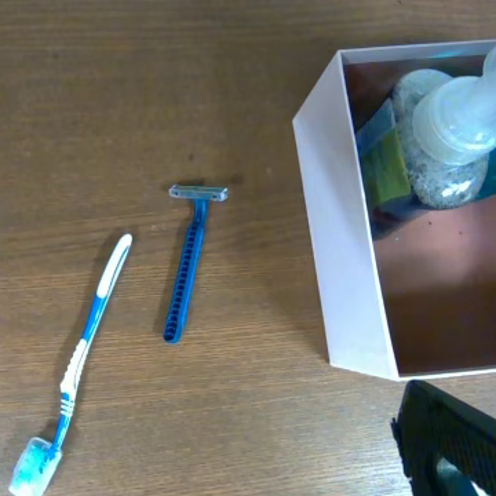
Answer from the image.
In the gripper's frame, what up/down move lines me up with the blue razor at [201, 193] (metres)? Down 0.036m.
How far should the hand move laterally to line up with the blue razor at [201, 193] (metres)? Right 0.012m.
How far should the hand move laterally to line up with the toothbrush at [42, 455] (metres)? Left 0.093m.
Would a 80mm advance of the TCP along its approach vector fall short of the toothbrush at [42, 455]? Yes.
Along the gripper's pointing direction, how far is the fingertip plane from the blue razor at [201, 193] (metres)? 0.242m.
